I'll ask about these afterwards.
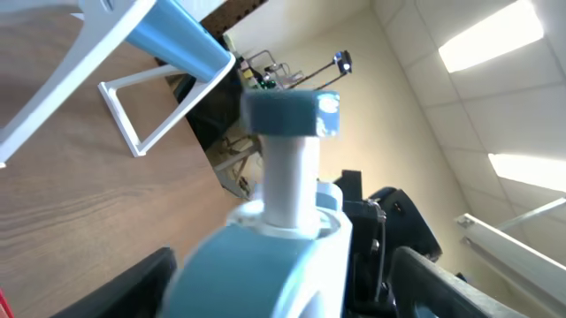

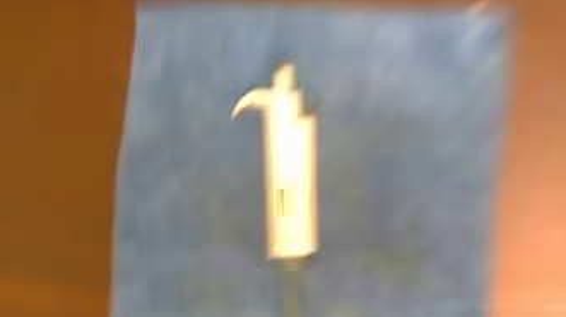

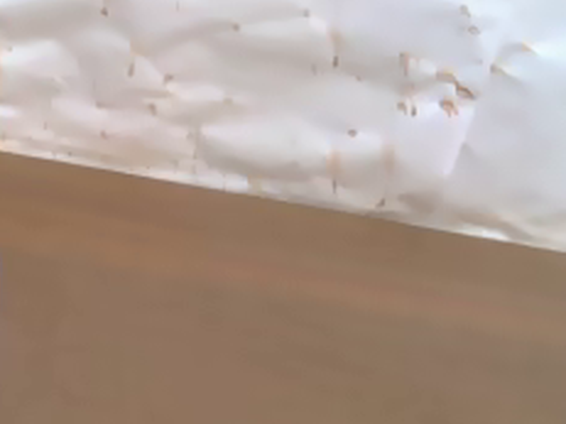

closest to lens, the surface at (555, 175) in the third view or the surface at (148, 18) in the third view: surface at (148, 18) in the third view
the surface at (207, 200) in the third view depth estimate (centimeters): 61.7
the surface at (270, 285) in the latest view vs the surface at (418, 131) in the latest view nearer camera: surface at (270, 285) in the latest view
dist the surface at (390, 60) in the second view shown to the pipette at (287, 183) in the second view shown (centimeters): 12.3
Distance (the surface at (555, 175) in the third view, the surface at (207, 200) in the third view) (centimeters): 27.3
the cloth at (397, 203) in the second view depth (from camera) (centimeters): 41.4
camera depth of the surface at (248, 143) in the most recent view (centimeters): 63.5
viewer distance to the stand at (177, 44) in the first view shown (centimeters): 40.5
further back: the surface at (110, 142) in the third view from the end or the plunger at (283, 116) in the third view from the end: surface at (110, 142) in the third view from the end
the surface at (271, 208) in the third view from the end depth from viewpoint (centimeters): 6.9
